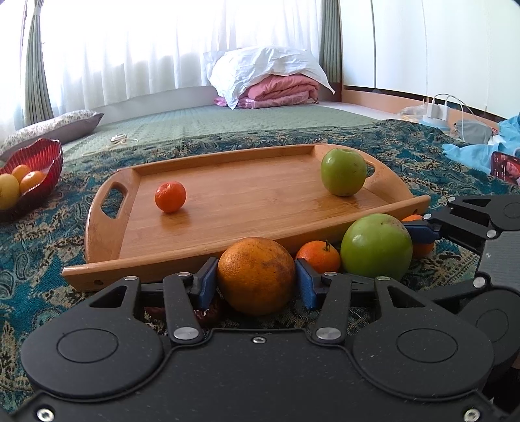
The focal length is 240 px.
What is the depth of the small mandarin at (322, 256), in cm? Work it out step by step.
Real size ~ 3.2 cm
Endpoints: (303, 244), (339, 267)
Size in pixels = sqrt((339 - 303)**2 + (267 - 244)**2) = 43 px
Distance = focal length * real size / size in pixels = 240 * 3.2 / 43 = 17.9 cm
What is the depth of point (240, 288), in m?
0.13
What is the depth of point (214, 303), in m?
0.14
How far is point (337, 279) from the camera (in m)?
0.10
